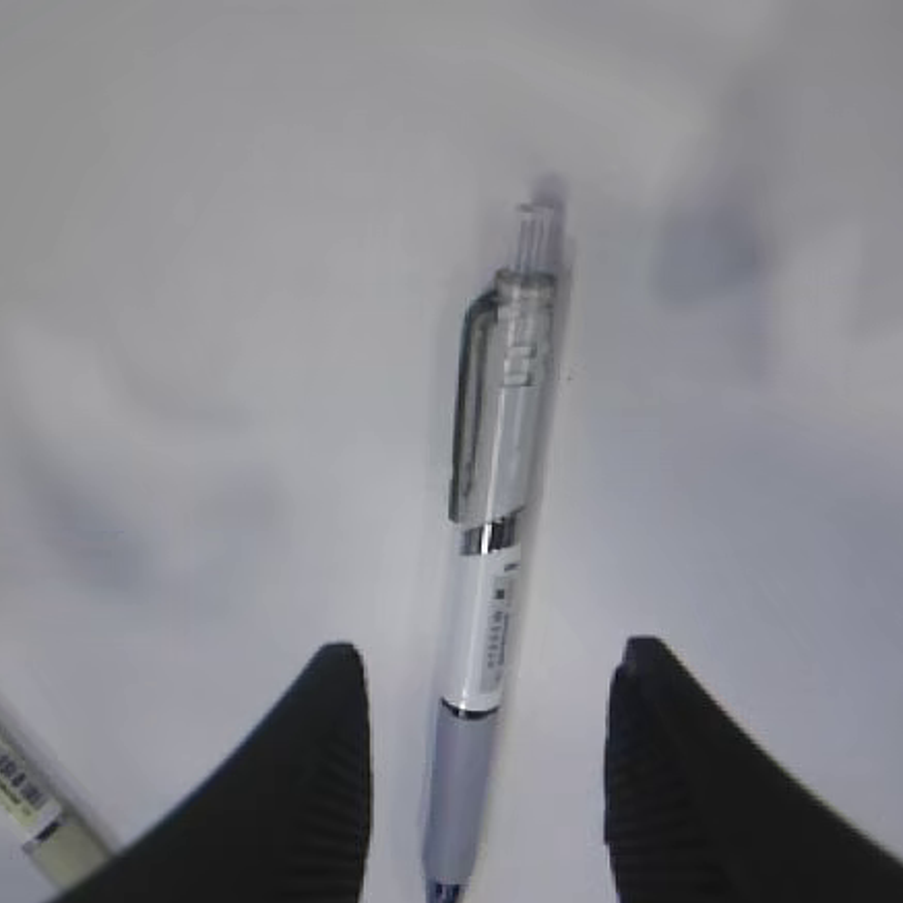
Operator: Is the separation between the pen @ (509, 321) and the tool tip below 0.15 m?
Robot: Yes
